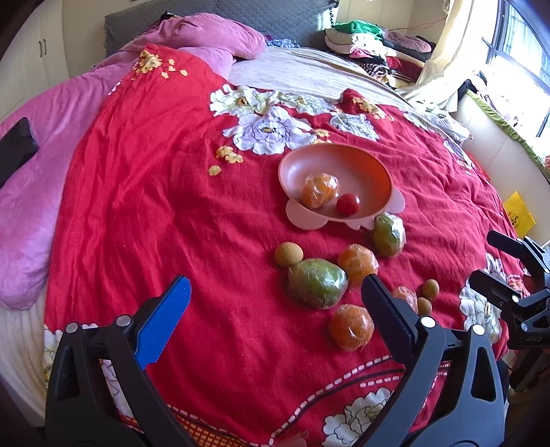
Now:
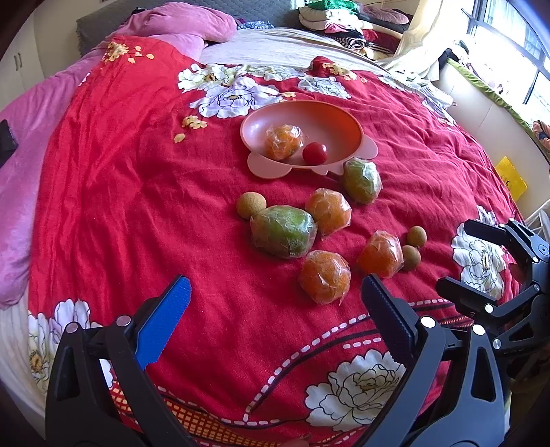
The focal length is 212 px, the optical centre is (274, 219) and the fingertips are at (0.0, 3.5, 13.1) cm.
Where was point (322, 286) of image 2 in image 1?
[350, 337]
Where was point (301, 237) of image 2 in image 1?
[335, 293]
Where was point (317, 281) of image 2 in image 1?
[346, 332]
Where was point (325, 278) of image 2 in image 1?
[353, 331]
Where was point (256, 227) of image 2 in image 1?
[295, 280]
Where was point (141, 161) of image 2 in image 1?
[173, 189]
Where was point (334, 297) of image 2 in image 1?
[358, 346]
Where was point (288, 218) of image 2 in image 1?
[326, 275]
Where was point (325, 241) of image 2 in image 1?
[352, 293]
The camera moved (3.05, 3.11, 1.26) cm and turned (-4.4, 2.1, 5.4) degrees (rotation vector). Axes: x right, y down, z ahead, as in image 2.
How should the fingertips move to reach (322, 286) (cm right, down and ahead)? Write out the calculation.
Match in image 1: (350, 337)
Lens distortion: too large to triangulate
Depth: about 14.0 cm
Right of the camera: about 3.3 cm
Down from the camera: about 4.6 cm
From the fingertips = (right, down, depth) - fingertips = (3.3, 4.6, 14.0) - (0.0, 3.5, 13.1) = (3.3, 1.1, 0.9) cm
Is that point where the fingertips would close? maybe
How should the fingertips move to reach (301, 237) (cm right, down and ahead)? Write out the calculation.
Match in image 1: (335, 293)
Lens distortion: too large to triangulate
Depth: about 16.2 cm
Right of the camera = (x - centre x) * depth / focal length = (301 - 274) * 16.2 / 212 = 2.1 cm
Down from the camera = (y - centre y) * depth / focal length = (237 - 219) * 16.2 / 212 = 1.4 cm
From the fingertips = (right, down, depth) - fingertips = (2.1, 1.4, 16.2) - (0.0, 3.5, 13.1) = (2.1, -2.1, 3.1) cm
Is that point where the fingertips would close? no
